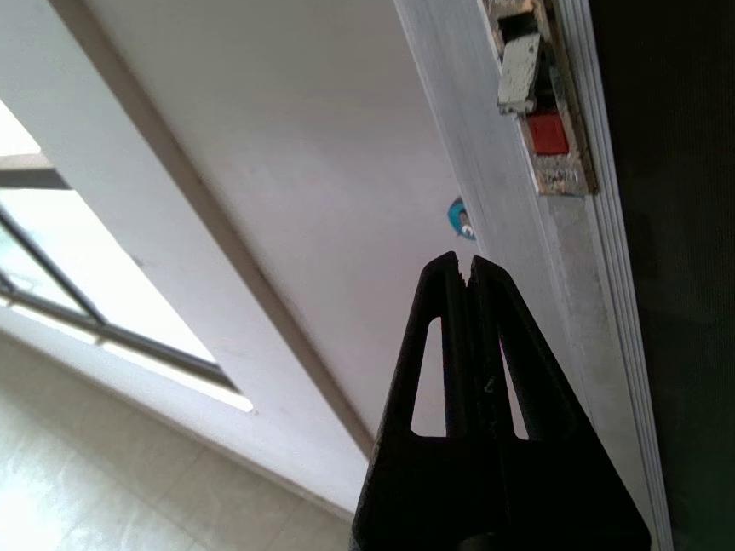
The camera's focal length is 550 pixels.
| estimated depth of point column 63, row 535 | 7.5 ft. |
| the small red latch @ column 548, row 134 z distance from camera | 0.6 ft. |
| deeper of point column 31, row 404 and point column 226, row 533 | Point column 31, row 404. |
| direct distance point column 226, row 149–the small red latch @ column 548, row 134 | 2.1 ft. |
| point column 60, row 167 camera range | 3.7 ft. |
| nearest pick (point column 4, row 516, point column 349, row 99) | Point column 349, row 99. |
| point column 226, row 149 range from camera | 2.6 ft. |
